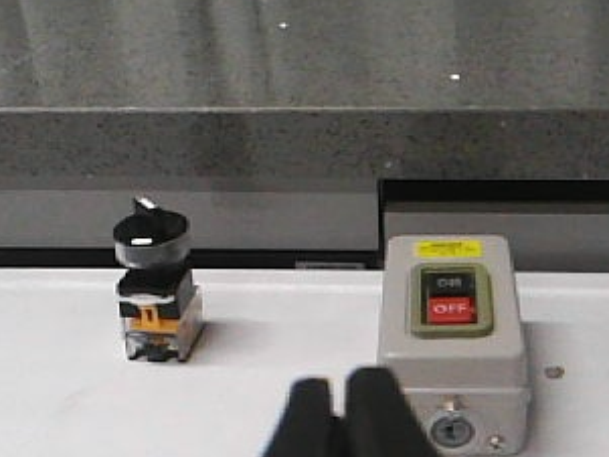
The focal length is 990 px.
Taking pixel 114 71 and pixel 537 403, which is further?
pixel 114 71

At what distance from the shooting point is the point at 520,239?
525mm

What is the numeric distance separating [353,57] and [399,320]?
21.9 centimetres

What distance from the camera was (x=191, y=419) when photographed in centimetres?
43.4

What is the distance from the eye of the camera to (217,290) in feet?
1.74

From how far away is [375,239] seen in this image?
543 mm

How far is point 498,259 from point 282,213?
14.5 cm

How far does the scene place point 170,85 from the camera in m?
0.54

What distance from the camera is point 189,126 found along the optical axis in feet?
1.67

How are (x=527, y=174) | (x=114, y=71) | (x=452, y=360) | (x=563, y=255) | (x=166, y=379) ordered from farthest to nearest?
1. (x=114, y=71)
2. (x=563, y=255)
3. (x=527, y=174)
4. (x=166, y=379)
5. (x=452, y=360)

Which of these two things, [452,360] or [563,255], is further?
[563,255]

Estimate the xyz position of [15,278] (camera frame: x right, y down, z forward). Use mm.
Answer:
(-158, 27, 555)

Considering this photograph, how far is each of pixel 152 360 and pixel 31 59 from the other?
0.23m

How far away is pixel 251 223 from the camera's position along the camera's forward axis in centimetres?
54.6

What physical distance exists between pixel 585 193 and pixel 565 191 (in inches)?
0.40

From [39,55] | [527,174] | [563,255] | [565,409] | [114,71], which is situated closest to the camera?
[565,409]

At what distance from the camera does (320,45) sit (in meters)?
0.60

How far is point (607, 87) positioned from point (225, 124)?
0.20 metres

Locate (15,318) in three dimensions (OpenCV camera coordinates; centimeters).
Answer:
(-14.7, 4.5, 51.6)

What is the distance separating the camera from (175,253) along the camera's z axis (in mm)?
451

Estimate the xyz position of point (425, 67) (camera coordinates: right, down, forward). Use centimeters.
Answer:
(6.8, -9.0, 54.9)

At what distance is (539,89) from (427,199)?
0.266 ft
